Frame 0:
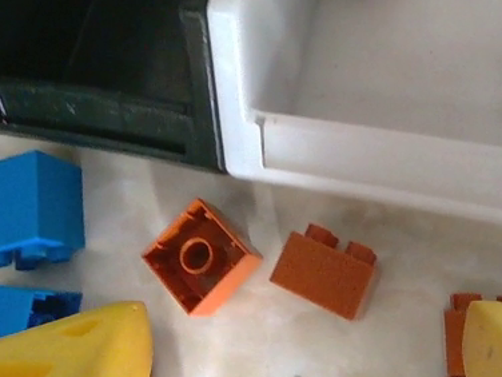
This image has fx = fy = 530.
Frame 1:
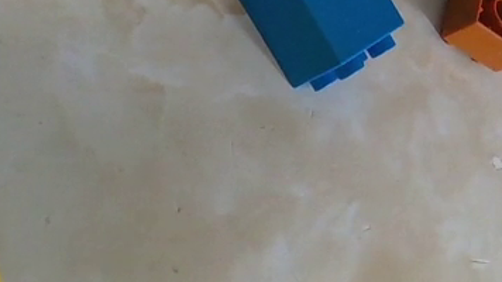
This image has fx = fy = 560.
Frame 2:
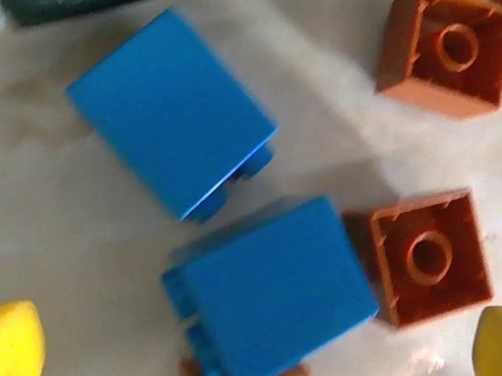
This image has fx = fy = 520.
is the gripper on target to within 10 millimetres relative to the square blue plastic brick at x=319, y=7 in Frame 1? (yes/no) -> No.
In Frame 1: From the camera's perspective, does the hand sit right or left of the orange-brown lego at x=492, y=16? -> left
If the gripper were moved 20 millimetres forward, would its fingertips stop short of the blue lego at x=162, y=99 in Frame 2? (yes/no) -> Yes.
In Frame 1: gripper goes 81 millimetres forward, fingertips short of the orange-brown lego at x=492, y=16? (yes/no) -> Yes.
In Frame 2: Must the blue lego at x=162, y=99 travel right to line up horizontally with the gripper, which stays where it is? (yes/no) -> Yes.
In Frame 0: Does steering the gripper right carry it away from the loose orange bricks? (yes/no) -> Yes.
